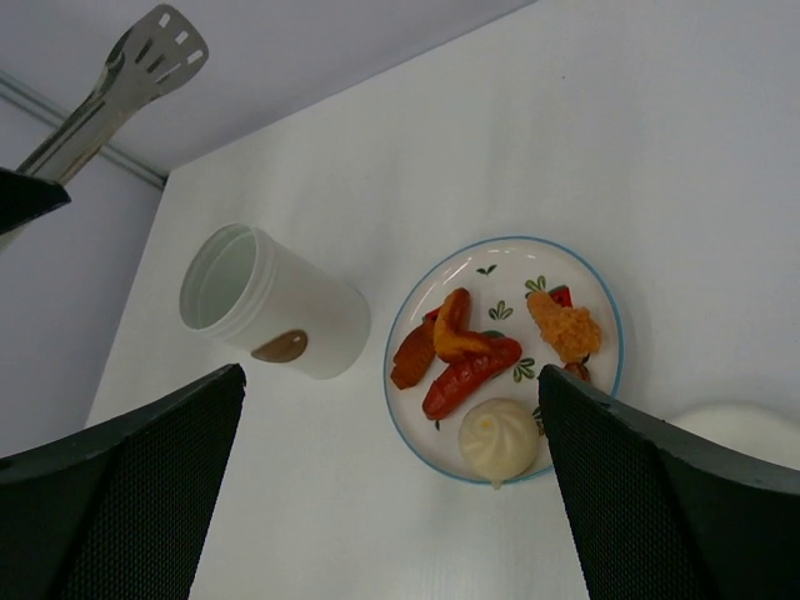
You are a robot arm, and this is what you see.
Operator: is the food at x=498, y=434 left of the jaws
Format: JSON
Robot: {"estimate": false}
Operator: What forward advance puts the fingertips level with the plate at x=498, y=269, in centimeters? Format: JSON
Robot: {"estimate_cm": 22.2}
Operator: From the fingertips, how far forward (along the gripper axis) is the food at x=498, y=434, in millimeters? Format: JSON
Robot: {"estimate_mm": 68}
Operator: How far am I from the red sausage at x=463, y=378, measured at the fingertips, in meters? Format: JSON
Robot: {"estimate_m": 0.245}
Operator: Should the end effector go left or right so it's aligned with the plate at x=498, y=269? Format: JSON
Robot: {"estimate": "right"}
